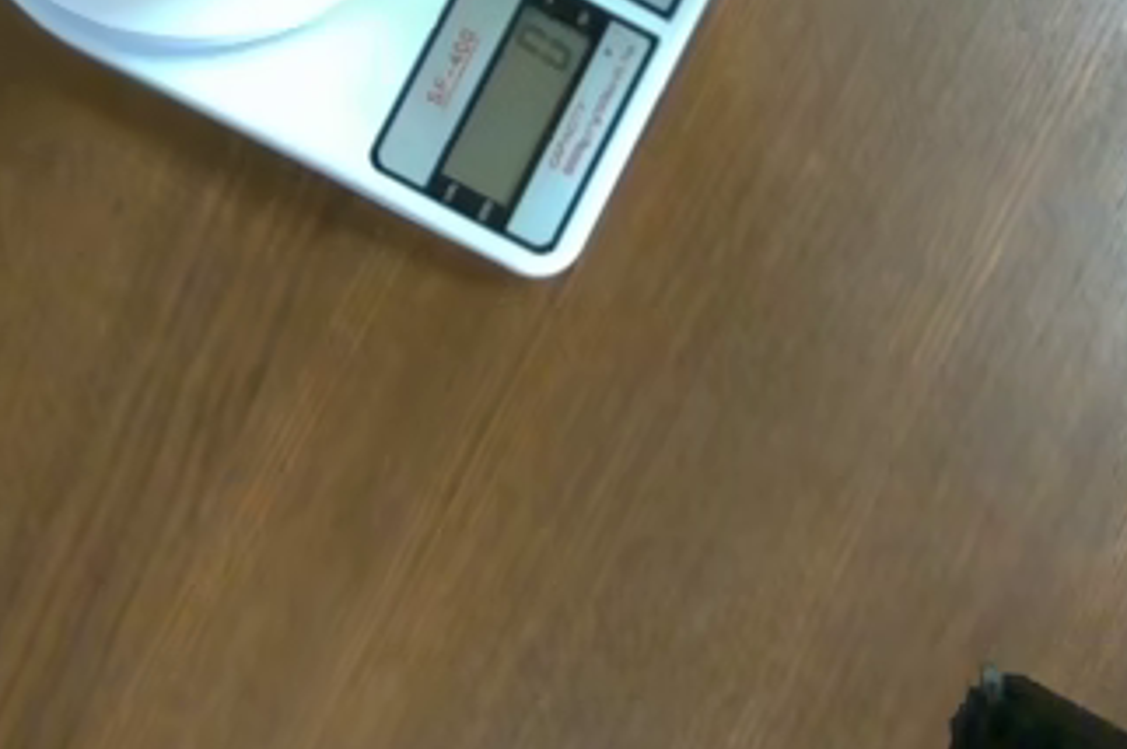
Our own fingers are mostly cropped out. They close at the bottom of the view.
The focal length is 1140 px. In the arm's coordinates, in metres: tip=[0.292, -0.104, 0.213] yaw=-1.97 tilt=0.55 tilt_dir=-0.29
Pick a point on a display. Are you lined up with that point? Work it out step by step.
Display: pixel (526, 89)
Where the gripper would land: (488, 516)
Offset right in the image: about 0.011 m
Offset up in the image: about 0.115 m
Image right, in the arm's axes = (cos(yaw), sin(yaw)) = (cos(-1.97), sin(-1.97)) = (-0.389, -0.921)
Image up, in the arm's axes = (-sin(yaw), cos(yaw)) = (0.921, -0.389)
Move = offset right * image right + offset up * image up = 0.011 * (-0.389, -0.921) + 0.115 * (0.921, -0.389) = (0.102, -0.055) m
Goal = tip + move = (0.292, -0.104) + (0.102, -0.055) = (0.394, -0.159) m
Distance to move = sqrt(0.102^2 + (-0.055)^2) = 0.116 m
Lined up (within 0.02 m)? 0.116 >= 0.02, so no
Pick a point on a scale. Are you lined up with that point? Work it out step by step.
Scale: pixel (442, 54)
Where the gripper would land: (488, 516)
Offset right in the image: about -0.012 m
Offset up in the image: about 0.124 m
Image right, in the arm's axes = (cos(yaw), sin(yaw)) = (cos(-1.97), sin(-1.97)) = (-0.389, -0.921)
Image up, in the arm's axes = (-sin(yaw), cos(yaw)) = (0.921, -0.389)
Move = offset right * image right + offset up * image up = -0.012 * (-0.389, -0.921) + 0.124 * (0.921, -0.389) = (0.119, -0.037) m
Goal = tip + move = (0.292, -0.104) + (0.119, -0.037) = (0.411, -0.141) m
Distance to move = sqrt(0.119^2 + (-0.037)^2) = 0.125 m
Lined up (within 0.02 m)? 0.125 >= 0.02, so no
